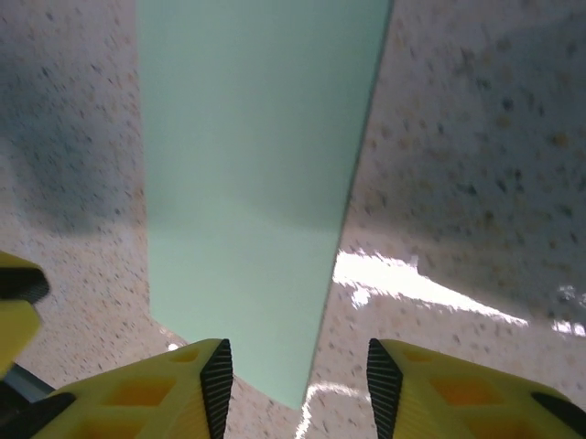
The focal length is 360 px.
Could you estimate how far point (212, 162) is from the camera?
138 mm

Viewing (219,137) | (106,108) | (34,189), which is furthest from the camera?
(34,189)

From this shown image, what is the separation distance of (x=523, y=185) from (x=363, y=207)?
43 mm

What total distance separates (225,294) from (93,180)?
92 millimetres

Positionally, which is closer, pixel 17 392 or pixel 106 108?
pixel 106 108

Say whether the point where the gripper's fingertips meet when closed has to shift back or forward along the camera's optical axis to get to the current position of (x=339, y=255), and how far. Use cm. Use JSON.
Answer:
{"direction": "forward", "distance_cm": 3.0}

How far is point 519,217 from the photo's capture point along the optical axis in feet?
0.303

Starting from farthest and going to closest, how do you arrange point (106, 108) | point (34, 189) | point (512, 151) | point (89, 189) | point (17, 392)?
1. point (17, 392)
2. point (34, 189)
3. point (89, 189)
4. point (106, 108)
5. point (512, 151)

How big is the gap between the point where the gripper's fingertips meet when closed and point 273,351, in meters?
0.067

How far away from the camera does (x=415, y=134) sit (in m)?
0.098

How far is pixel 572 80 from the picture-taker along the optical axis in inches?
3.09

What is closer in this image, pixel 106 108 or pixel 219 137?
pixel 219 137

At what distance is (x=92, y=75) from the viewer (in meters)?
0.156

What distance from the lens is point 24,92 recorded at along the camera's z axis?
0.187 metres

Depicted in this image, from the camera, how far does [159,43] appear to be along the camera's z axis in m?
0.132

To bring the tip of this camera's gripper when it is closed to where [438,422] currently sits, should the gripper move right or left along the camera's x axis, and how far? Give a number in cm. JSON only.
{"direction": "right", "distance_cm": 2.0}

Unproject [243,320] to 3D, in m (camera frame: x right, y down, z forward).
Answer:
(-0.023, 0.043, 0.159)

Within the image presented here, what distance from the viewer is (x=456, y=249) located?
103 mm

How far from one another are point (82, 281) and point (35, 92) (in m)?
0.111

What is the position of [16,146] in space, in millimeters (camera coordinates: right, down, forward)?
(-164, -45, 209)

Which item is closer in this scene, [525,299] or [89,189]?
[525,299]

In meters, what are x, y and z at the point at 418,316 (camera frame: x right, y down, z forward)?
(0.040, 0.030, 0.116)

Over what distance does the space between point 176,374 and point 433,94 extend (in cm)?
9.0

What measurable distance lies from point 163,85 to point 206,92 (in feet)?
0.072

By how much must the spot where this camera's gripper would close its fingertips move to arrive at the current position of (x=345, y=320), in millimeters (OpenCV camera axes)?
(17, 1, 38)

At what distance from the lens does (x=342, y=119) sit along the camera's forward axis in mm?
107

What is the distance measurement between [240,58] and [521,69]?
0.265 feet
